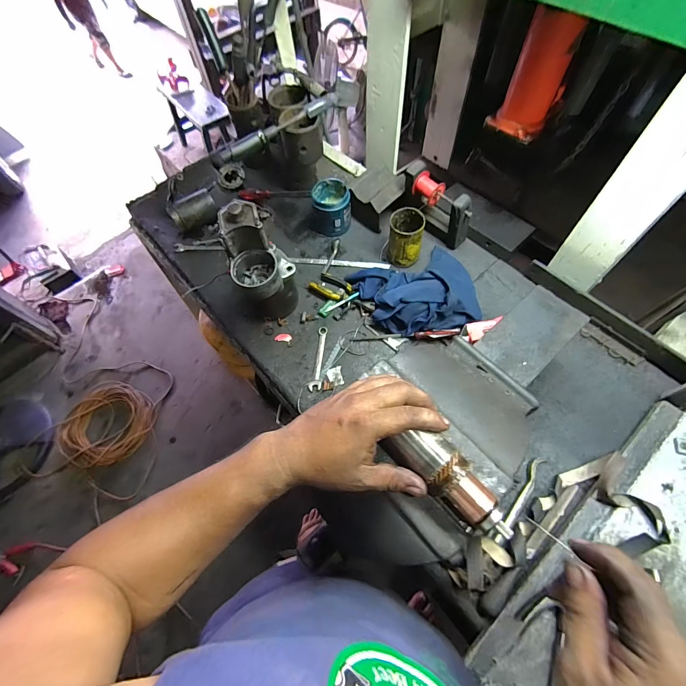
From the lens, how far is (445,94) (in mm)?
1103

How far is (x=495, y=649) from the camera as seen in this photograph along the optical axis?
0.492 m

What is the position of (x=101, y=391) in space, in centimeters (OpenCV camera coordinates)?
(-111.2, 22.5, 161.8)

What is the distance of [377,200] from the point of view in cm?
82.6

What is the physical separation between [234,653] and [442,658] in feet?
0.682

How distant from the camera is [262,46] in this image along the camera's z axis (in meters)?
0.798

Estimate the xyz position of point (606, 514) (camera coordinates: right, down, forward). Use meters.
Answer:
(0.420, 0.273, 0.559)

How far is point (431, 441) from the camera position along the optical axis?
344 mm

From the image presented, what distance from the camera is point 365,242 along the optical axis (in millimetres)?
877

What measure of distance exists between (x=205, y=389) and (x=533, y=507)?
1.396 meters

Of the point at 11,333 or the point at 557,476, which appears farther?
the point at 11,333

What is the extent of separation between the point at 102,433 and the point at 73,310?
0.771m

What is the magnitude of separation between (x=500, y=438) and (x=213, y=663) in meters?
0.331

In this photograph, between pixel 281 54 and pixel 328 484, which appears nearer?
pixel 328 484

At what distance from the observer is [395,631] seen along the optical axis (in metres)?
0.318

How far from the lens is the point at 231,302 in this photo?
2.709 feet

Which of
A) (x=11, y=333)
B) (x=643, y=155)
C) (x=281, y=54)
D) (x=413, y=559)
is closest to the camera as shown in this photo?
(x=413, y=559)

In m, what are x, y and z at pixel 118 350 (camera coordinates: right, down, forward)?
(-1.095, 0.034, 1.712)

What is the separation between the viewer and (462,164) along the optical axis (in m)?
1.509

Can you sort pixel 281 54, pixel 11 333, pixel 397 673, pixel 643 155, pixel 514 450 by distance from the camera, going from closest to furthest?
pixel 397 673, pixel 514 450, pixel 643 155, pixel 281 54, pixel 11 333

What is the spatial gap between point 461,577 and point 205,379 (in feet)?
4.499

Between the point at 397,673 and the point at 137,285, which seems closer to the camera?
the point at 397,673

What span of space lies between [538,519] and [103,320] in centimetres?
206.0
